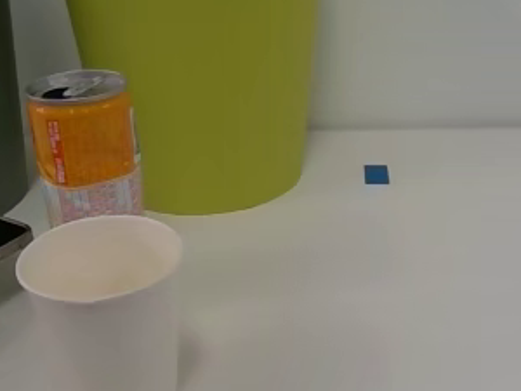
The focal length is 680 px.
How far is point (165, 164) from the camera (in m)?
0.482
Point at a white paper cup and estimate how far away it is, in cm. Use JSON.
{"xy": [108, 311], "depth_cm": 26.8}
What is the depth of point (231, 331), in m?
0.378
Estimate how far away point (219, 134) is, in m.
0.467
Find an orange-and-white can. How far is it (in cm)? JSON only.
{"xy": [84, 138], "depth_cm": 33.2}
